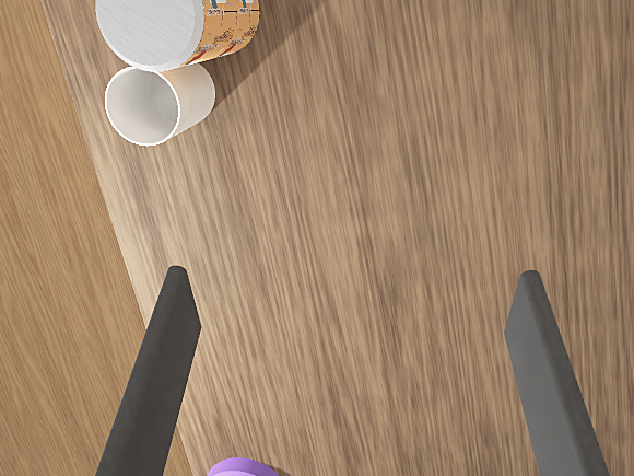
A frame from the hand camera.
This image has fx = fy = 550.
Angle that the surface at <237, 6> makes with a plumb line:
0 degrees
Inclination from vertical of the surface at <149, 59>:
88 degrees
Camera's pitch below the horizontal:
64 degrees
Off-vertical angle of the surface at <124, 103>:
0 degrees
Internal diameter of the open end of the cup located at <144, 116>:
2.1 inches
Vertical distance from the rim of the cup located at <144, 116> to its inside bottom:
2.6 inches
